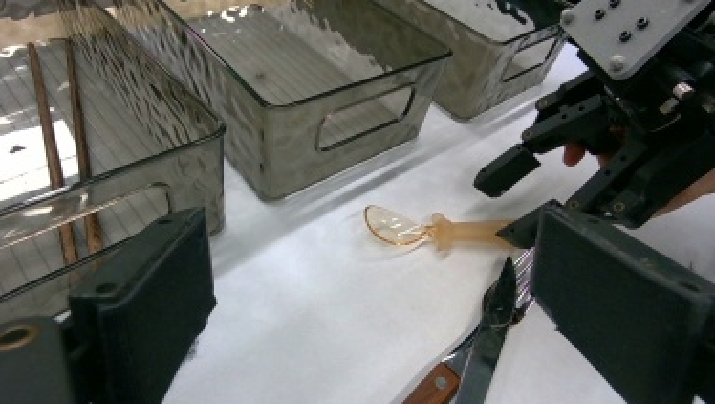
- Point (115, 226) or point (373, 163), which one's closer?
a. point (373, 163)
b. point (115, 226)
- b. point (115, 226)
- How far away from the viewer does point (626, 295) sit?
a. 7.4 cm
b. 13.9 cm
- a. 7.4 cm
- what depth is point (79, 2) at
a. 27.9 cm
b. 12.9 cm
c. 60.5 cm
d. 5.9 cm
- a. 27.9 cm
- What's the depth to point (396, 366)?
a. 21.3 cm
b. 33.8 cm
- a. 21.3 cm
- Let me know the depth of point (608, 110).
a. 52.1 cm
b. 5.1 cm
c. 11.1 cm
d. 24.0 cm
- d. 24.0 cm
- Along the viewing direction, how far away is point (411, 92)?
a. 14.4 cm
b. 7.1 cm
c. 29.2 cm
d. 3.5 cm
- c. 29.2 cm
